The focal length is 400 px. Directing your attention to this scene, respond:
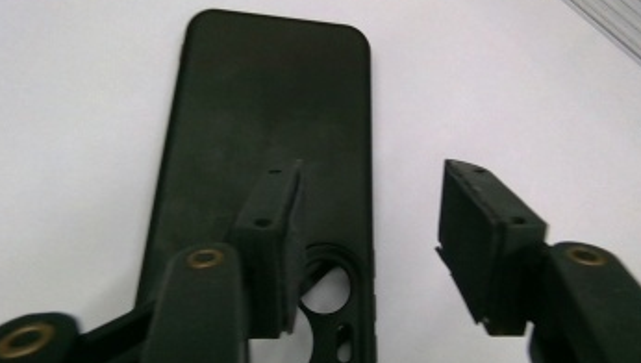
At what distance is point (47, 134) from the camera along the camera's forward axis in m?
0.158

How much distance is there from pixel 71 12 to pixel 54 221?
9.2 centimetres

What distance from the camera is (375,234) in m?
0.155

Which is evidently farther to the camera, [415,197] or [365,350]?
[415,197]

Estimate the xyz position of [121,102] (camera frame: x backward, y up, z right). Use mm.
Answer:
(-166, 31, -79)

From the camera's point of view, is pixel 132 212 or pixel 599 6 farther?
pixel 599 6

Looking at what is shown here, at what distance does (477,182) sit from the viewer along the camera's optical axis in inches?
3.54

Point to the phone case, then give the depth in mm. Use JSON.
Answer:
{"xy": [271, 112], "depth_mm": 160}

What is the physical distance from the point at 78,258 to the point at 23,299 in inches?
0.77

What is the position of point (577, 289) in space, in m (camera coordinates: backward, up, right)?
(-0.060, -0.017, 0.041)

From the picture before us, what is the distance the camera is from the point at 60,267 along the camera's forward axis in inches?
5.54

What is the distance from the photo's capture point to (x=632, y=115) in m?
0.190

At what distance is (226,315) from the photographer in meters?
0.061

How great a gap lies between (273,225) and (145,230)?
88 mm

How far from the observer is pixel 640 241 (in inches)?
6.49

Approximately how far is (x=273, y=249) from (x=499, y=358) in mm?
112

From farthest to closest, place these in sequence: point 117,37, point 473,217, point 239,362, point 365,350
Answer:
point 117,37 → point 365,350 → point 473,217 → point 239,362

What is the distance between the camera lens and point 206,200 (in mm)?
144
